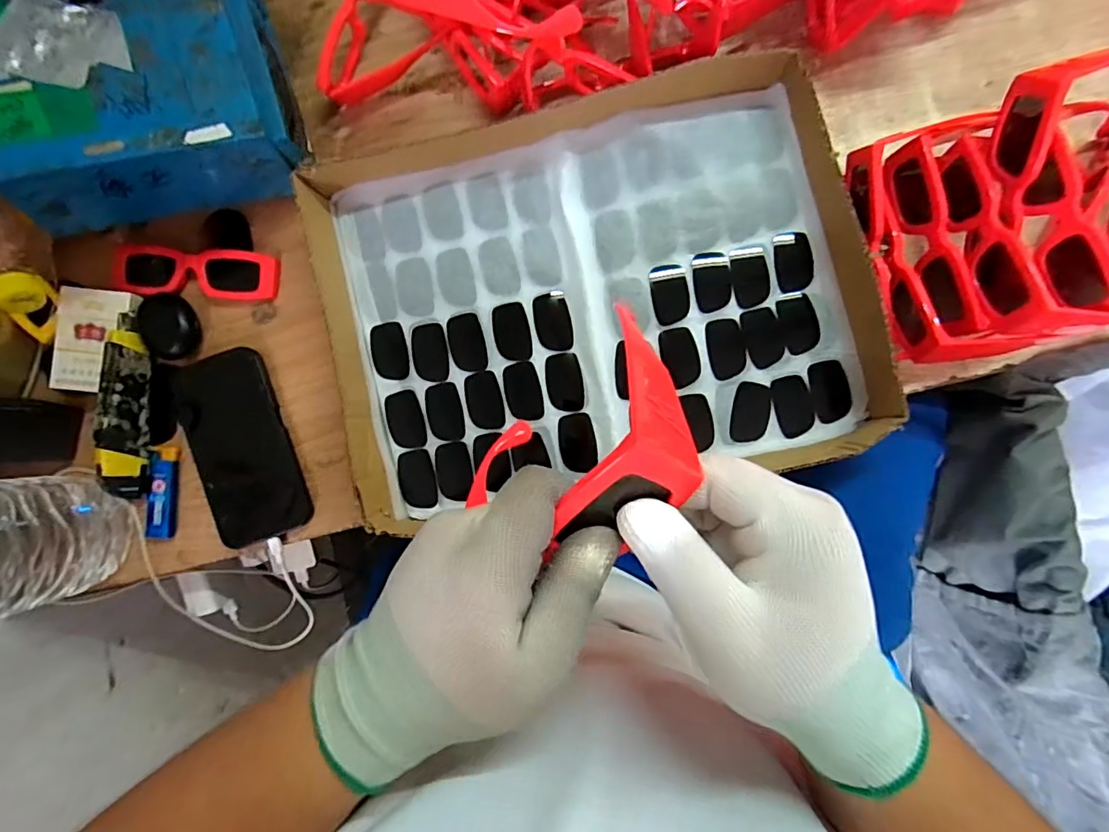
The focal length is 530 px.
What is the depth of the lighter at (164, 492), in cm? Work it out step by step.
Endpoints: (165, 445), (160, 541)
True size ~ 8.4 cm
Size in pixels = sqrt((165 - 160)**2 + (541 - 445)**2) = 96 px
Distance = focal length * true size / size in pixels = 530 * 8.4 / 96 = 46.4 cm
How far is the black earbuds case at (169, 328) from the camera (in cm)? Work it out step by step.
Endpoints: (168, 293), (168, 362)
True size ~ 6.0 cm
Size in pixels = 362 - 293 = 69 px
Distance = focal length * true size / size in pixels = 530 * 6.0 / 69 = 46.1 cm
